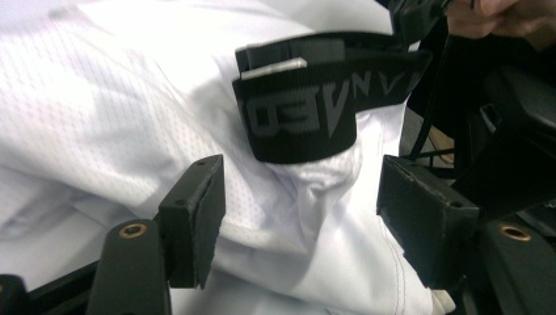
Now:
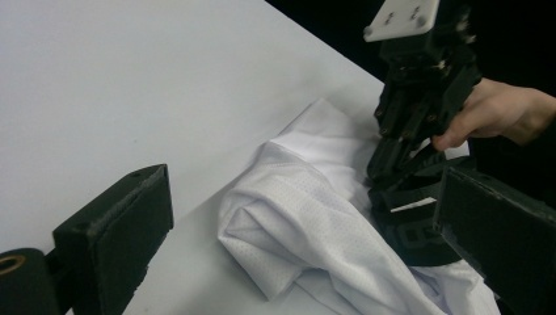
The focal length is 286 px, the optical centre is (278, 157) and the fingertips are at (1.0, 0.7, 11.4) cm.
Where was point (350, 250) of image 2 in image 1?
[123, 153]
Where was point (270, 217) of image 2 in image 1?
out of view
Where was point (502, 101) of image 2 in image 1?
out of view
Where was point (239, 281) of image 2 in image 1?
out of view
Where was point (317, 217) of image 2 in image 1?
[66, 101]
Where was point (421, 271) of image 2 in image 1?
[277, 170]
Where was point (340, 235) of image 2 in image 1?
[106, 130]
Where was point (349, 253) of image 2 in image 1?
[121, 159]
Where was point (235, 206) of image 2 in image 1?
out of view
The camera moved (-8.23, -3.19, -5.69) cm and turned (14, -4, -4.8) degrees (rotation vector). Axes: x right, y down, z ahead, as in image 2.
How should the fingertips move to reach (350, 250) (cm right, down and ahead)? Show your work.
Match in image 1: (123, 153)
Lens distortion: small
Without the rotation = (123, 153) rotated by (-14, 4, 4.8) degrees = (143, 211)
Disparity in x = 143 - 350 = -207 px
Pixels from centre = 143 - 278 = -135 px
Depth = (focal length * move right - pixels from centre * move ahead) / disparity = (286 * (-8.23) - (-135) * (-5.69)) / (-207) = (-2353.78 - 768.15) / (-207) = -3121.93 / (-207) = 15.1 cm
Right of the camera = (x - centre x) * depth / focal length = (350 - 278) * 15.1 / 286 = 3.8 cm
Down from the camera = (y - centre y) * depth / focal length = (250 - 157) * 15.1 / 286 = 4.9 cm
Offset = (right, down, depth) - fingertips = (3.8, 4.9, 15.1) - (1.0, 0.7, 11.4) = (2.8, 4.2, 3.7) cm
Between the fingers? no
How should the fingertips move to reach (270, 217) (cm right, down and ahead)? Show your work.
Match in image 1: out of view, so can't triangulate
Depth by eye ~ 14.7 cm
Right of the camera = (x - centre x) * depth / focal length = (270 - 278) * 14.7 / 286 = -0.4 cm
Down from the camera = (y - centre y) * depth / focal length = (217 - 157) * 14.7 / 286 = 3.1 cm
Offset = (right, down, depth) - fingertips = (-0.4, 3.1, 14.7) - (1.0, 0.7, 11.4) = (-1.4, 2.4, 3.3) cm
Between the fingers? no
